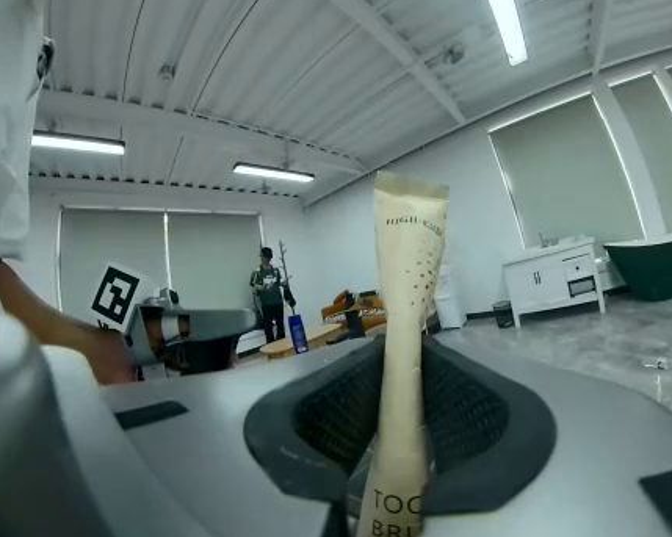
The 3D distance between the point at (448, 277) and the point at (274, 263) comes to 10.8 ft.
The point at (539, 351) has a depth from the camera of 5.1 ft.
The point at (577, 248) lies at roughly 5.1 ft from the camera.
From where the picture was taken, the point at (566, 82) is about 4.7 ft away.
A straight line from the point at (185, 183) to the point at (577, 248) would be 18.0 ft long.
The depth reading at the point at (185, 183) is 12.1 ft.
